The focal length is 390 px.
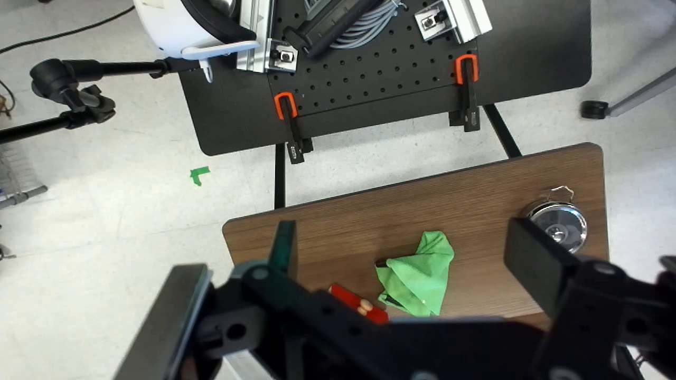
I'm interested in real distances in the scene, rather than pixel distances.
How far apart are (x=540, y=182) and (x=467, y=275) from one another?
0.199 meters

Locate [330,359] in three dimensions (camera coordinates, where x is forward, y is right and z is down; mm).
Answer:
(82, -2, 35)

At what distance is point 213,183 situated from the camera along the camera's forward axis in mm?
1485

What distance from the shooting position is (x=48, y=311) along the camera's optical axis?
1.678 metres

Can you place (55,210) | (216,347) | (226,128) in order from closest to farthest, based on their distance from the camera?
(216,347) < (226,128) < (55,210)

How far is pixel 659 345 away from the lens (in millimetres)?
112

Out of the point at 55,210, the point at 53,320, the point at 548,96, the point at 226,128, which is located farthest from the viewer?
the point at 53,320

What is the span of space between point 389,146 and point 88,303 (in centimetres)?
143.4

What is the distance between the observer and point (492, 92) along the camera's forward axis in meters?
0.598

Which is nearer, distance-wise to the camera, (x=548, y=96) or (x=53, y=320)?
(x=548, y=96)

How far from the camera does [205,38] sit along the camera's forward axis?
0.525m

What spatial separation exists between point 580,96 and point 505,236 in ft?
3.088

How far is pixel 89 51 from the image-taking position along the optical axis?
52.61 inches

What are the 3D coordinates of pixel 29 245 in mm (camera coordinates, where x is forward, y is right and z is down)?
(1574, -1256, 217)

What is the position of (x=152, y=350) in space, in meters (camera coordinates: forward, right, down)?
(0.084, -0.040, 0.034)

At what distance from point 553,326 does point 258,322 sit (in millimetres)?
75

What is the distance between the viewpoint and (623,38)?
125.5 cm

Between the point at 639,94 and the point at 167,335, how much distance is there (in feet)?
4.747

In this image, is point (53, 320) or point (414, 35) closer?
point (414, 35)

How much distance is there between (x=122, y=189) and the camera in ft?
4.870

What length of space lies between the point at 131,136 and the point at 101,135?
0.111 meters

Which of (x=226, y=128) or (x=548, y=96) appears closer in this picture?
(x=226, y=128)

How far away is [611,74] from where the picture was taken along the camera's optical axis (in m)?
1.291
